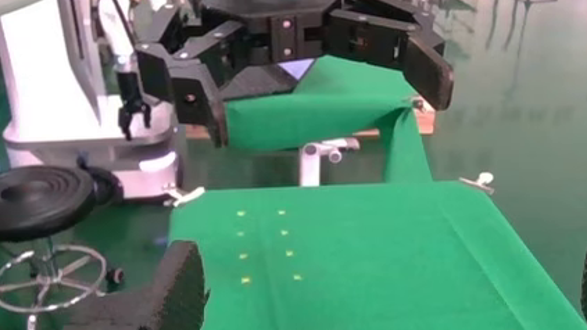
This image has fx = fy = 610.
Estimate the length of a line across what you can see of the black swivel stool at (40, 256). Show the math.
Actual span: about 38.8 cm
Opposite edges: (24, 166), (51, 312)
Apparent span = sqrt((51 - 24)^2 + (312 - 166)^2) = 148 px
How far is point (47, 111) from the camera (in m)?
2.07
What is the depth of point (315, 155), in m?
1.76
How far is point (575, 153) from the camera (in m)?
2.56
